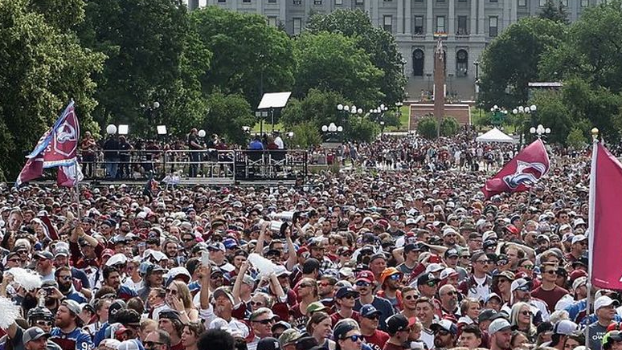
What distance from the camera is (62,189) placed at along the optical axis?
4852 cm

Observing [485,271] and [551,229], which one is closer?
[485,271]

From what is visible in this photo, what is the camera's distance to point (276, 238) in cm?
2641

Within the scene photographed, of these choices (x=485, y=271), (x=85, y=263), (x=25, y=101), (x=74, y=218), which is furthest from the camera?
(x=25, y=101)

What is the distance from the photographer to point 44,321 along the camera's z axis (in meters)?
14.6

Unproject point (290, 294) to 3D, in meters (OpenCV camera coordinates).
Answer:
(-0.18, 1.09, 18.57)

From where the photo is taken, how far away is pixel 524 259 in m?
21.9

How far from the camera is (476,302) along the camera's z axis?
58.2 feet

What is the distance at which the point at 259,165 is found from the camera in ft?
196

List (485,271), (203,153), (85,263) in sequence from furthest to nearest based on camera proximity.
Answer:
(203,153)
(85,263)
(485,271)

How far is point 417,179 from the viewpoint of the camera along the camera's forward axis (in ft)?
193

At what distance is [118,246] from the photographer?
2497cm

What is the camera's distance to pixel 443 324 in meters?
14.4

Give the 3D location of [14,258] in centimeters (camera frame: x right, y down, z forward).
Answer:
(-311, 88, 2157)

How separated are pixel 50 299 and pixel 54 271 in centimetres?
341

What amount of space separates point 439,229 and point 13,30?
25867 mm

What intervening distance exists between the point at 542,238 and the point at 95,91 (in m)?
43.6

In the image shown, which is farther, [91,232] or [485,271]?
[91,232]

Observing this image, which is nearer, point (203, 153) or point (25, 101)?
point (25, 101)

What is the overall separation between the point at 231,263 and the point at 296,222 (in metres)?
9.27

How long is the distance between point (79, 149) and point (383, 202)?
1978 cm

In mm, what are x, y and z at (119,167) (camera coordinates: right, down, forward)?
(-5506, -223, 59008)

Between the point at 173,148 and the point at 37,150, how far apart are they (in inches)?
1318
